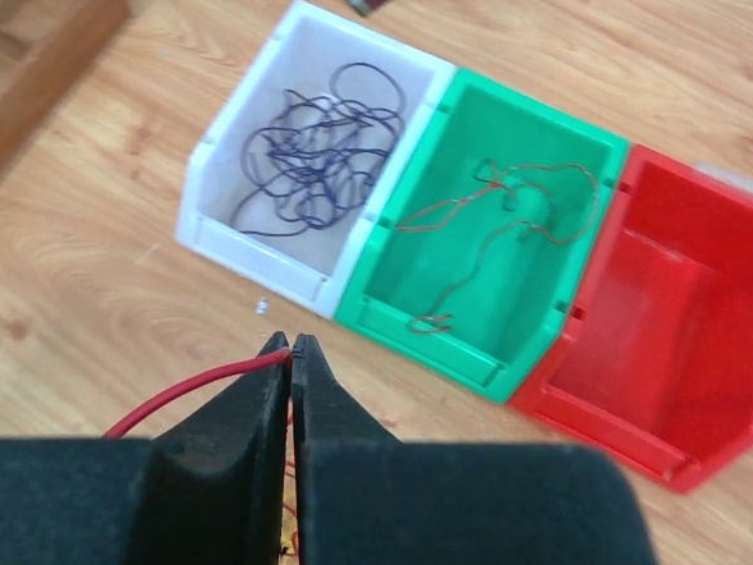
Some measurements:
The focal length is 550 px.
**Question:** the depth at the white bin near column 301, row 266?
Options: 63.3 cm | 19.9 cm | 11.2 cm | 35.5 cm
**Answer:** 35.5 cm

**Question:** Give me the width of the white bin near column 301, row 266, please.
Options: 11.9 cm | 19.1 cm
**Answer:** 11.9 cm

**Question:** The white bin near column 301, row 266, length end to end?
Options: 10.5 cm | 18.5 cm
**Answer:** 18.5 cm

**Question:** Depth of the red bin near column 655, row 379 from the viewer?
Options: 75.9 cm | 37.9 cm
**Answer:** 37.9 cm

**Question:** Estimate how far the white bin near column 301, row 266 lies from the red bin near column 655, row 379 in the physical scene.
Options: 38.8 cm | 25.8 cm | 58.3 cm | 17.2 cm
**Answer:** 25.8 cm

